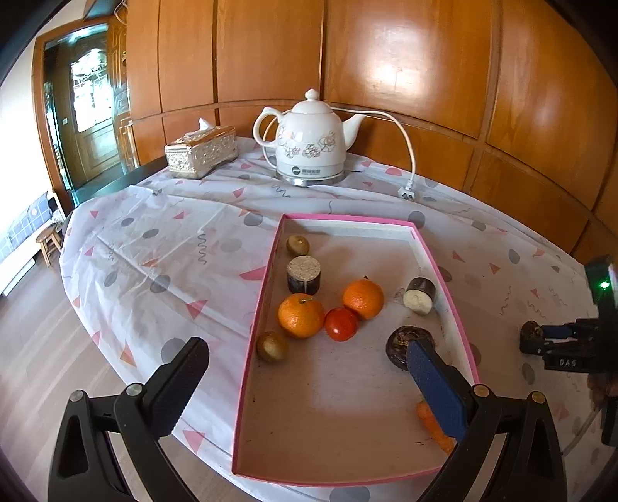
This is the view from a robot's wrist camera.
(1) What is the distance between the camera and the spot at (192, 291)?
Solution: Approximately 0.248 meters
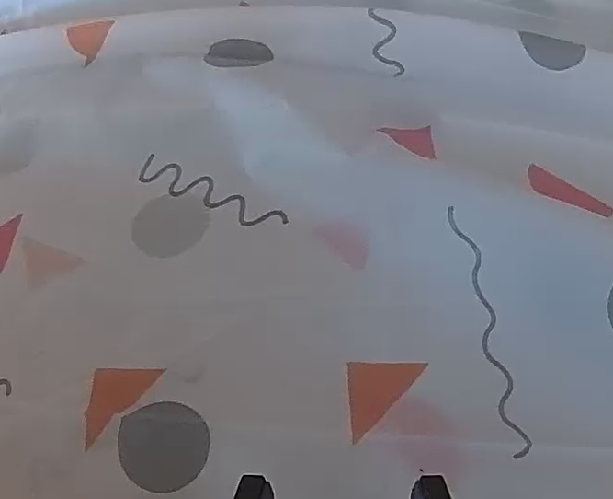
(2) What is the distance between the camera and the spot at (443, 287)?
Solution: Approximately 0.188 meters
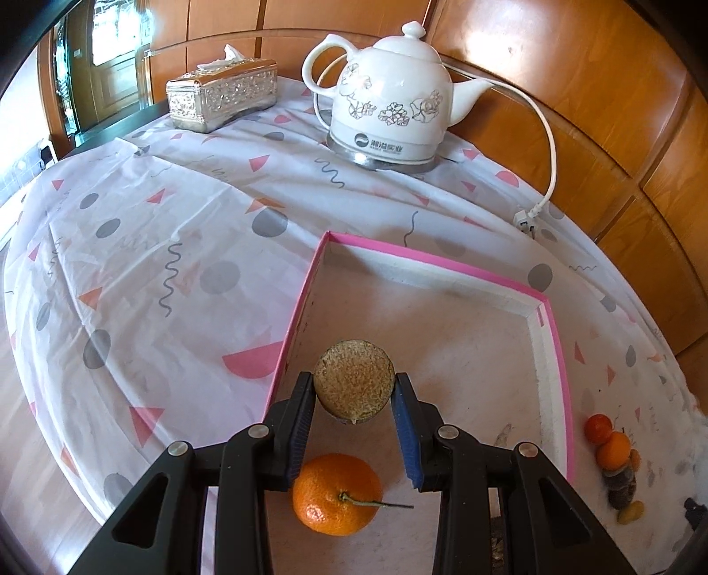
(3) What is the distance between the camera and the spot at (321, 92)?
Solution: Approximately 0.266 meters
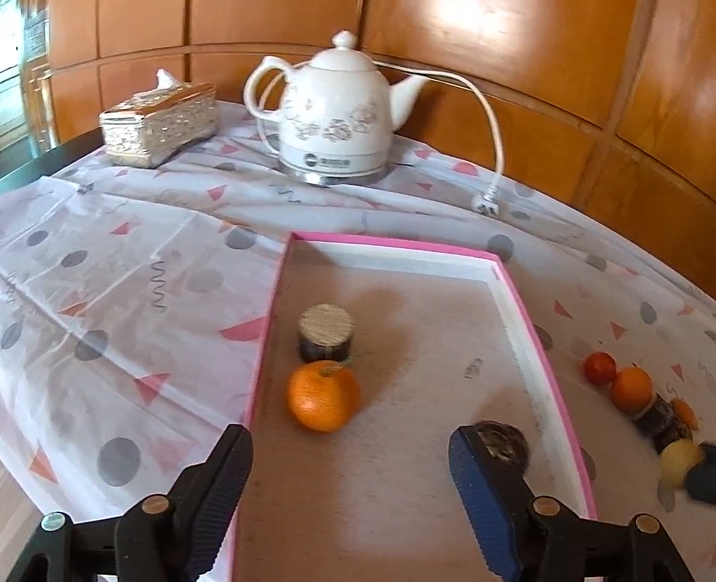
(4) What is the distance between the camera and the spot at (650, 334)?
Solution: Approximately 0.341 meters
